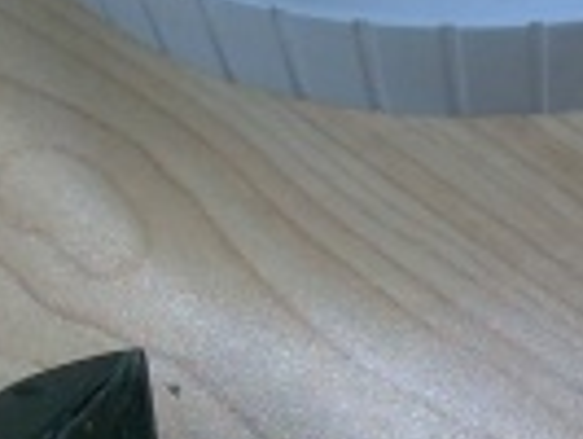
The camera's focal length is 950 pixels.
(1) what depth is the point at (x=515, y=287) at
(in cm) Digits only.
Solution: 10.6
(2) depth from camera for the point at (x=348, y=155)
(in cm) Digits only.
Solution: 12.2
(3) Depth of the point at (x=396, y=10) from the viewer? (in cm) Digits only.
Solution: 11.6
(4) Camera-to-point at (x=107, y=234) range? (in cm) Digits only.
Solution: 12.3
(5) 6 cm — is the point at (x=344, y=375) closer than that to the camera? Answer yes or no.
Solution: No.
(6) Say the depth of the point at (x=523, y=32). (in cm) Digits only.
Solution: 11.0
